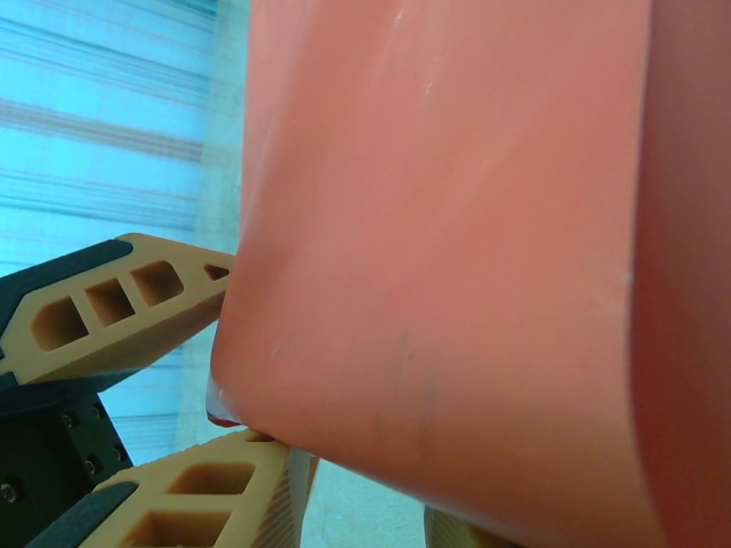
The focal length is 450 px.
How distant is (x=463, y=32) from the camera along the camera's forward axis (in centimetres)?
5.4

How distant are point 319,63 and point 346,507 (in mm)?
206

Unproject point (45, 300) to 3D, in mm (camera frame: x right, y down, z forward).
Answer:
(-75, 7, 105)

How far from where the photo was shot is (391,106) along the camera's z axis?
2.47 inches

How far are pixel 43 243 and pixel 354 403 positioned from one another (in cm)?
68.8

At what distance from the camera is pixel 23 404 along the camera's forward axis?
11.4 centimetres

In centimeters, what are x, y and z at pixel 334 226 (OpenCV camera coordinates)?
(-0.4, -0.7, 6.9)

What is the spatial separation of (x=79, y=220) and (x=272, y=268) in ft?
2.151

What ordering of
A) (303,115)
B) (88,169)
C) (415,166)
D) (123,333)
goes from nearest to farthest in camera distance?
(415,166) < (303,115) < (123,333) < (88,169)

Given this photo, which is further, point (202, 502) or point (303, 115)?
point (303, 115)

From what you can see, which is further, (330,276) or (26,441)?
(26,441)

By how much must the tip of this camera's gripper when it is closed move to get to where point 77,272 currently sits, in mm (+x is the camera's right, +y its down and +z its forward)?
(-71, -34, 16)

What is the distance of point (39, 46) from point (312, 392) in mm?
733

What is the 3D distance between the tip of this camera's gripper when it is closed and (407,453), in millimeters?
43

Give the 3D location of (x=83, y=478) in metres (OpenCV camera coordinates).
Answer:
(-0.081, 0.060, 0.129)

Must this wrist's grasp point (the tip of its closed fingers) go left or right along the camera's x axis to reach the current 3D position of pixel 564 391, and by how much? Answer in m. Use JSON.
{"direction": "right", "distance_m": 0.017}

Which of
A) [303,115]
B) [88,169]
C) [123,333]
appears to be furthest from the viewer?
[88,169]

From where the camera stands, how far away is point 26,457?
11.7 centimetres

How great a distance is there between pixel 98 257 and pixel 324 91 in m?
0.075

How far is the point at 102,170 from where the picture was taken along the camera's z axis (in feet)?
2.063

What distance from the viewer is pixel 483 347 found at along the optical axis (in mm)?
45

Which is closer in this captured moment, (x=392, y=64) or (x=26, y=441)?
(x=392, y=64)

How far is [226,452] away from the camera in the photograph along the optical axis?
7.4 centimetres

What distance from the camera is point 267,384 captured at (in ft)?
0.257

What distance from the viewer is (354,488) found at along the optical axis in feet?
0.700

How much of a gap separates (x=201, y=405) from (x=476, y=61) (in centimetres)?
55.2

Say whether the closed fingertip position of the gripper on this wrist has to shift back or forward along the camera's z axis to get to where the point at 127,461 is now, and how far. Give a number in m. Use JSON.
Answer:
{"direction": "forward", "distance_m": 0.052}
